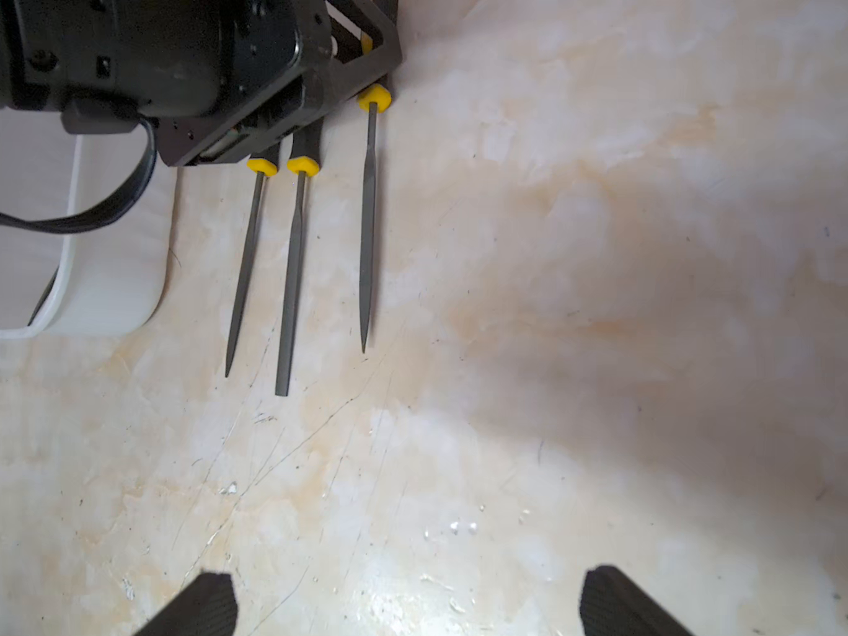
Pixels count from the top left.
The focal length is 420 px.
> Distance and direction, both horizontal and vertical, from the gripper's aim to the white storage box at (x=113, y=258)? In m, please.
left: 0.176, then up: 0.030
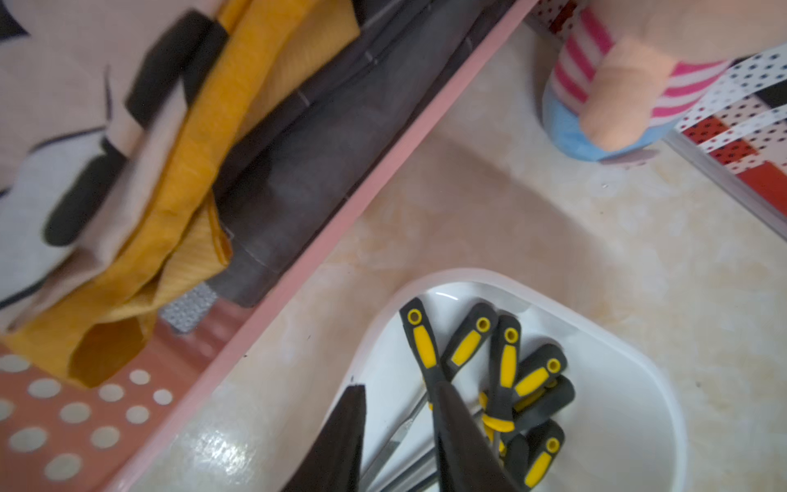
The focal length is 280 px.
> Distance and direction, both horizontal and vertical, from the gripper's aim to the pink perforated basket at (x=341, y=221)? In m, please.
left: 0.020, then up: 0.051
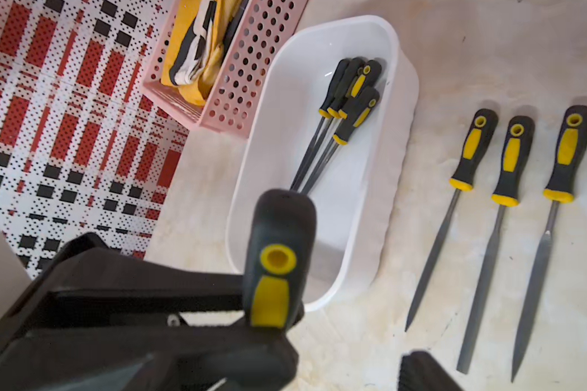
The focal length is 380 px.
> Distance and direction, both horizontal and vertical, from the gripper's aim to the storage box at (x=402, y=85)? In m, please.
right: 0.098, then up: 0.007
